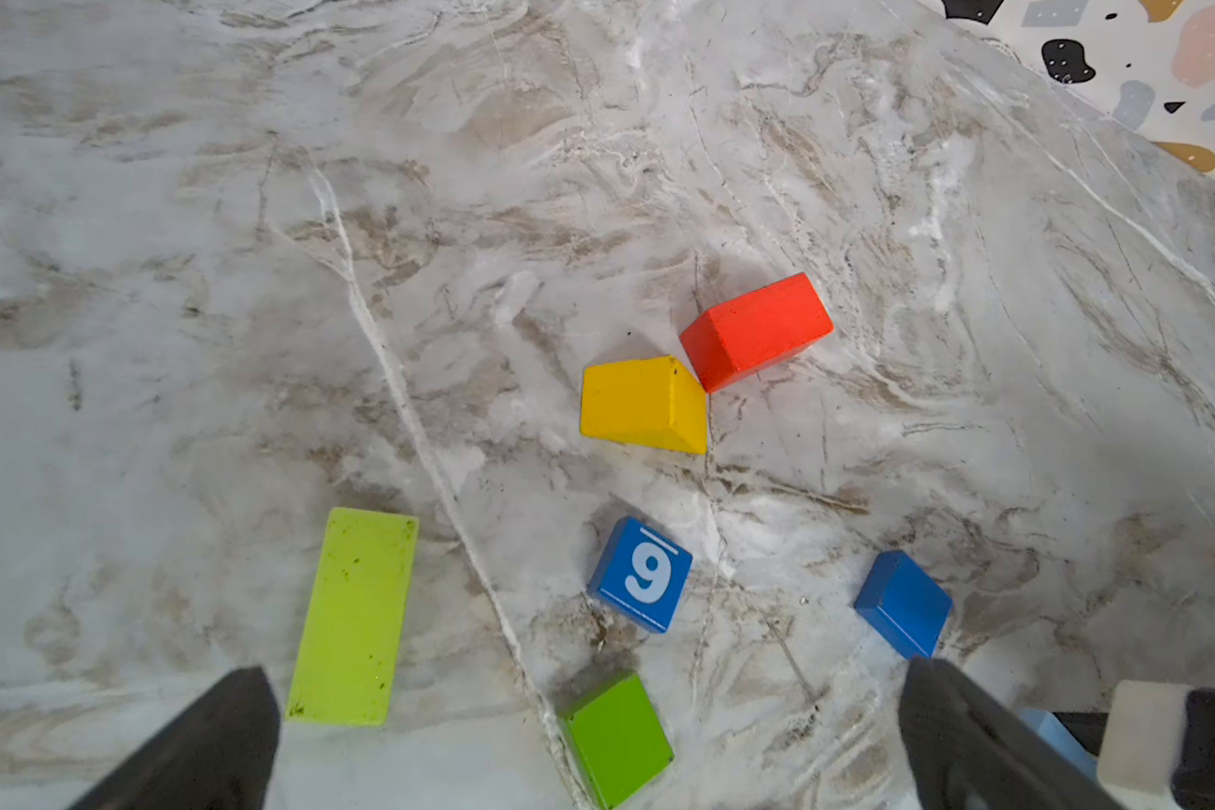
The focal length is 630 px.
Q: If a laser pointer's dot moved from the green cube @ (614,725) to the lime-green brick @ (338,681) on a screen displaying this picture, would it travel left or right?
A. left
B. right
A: A
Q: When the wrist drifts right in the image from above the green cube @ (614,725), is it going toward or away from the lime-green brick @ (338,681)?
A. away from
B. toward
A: A
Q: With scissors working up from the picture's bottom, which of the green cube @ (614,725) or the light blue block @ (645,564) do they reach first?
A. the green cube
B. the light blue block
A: A
